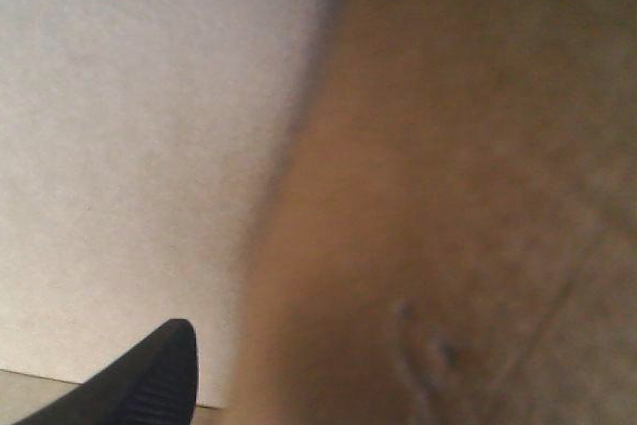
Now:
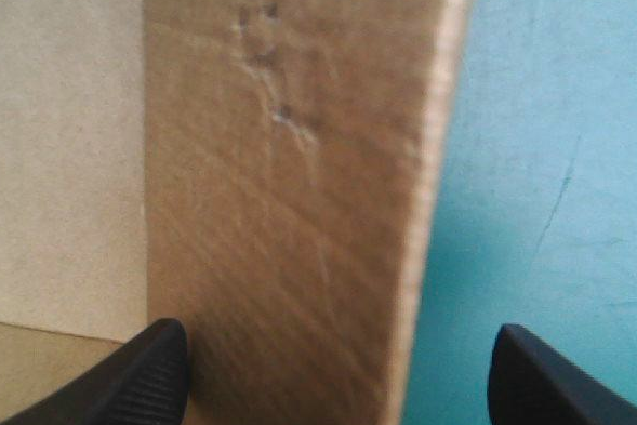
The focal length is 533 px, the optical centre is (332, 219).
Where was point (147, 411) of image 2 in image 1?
on the gripper
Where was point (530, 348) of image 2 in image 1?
on the gripper
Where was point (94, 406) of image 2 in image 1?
on the gripper
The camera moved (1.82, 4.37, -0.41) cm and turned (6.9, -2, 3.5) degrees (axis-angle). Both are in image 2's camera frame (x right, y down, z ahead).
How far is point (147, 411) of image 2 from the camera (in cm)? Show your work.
Same point in image 1: it moves with the camera, so can't triangulate
Depth: about 10.0 cm
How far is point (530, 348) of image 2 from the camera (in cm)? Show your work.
Same point in image 1: it moves with the camera, so can't triangulate
Depth: about 10.5 cm
